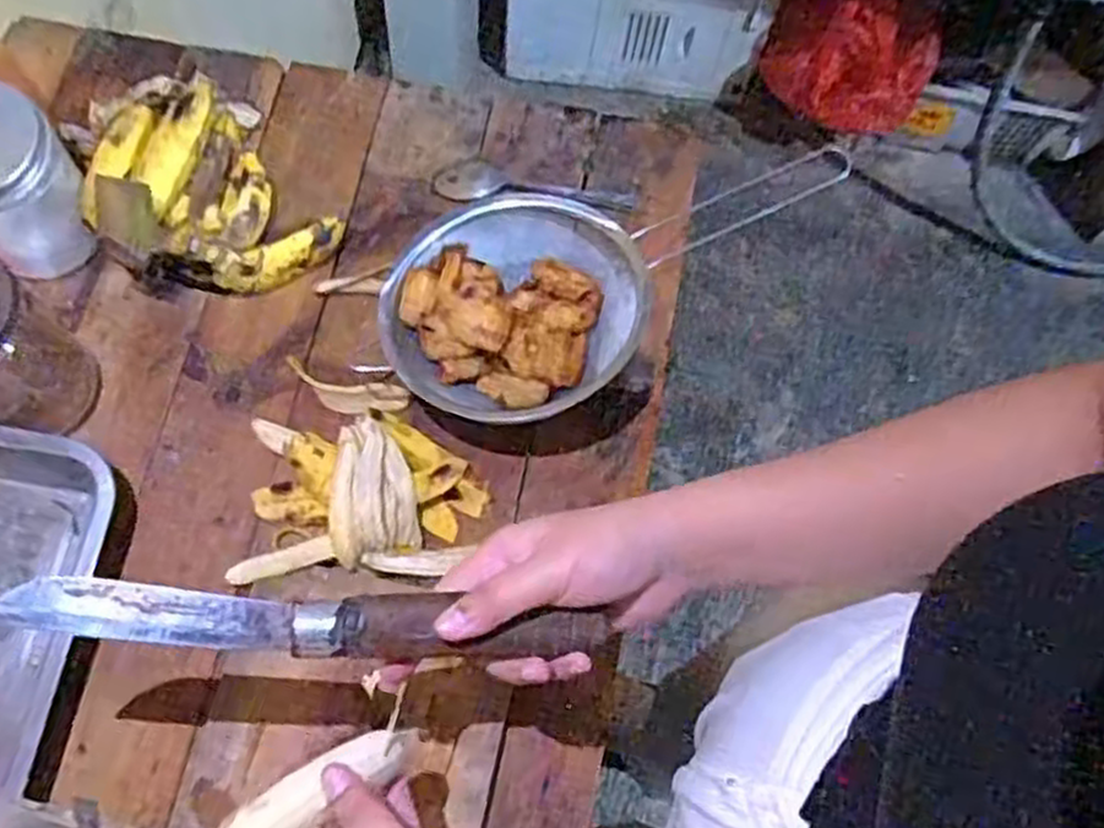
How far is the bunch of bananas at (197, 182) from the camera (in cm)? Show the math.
Edges: (110, 100), (275, 290)
Actual size ≈ 18.1 cm
Size in pixels = √((275 − 110)² + (290 − 100)²) = 252 px
Focal length ≈ 880 px
Depth = focal length × actual size / size in pixels = 880 × 18.1 / 252 = 63.2 cm
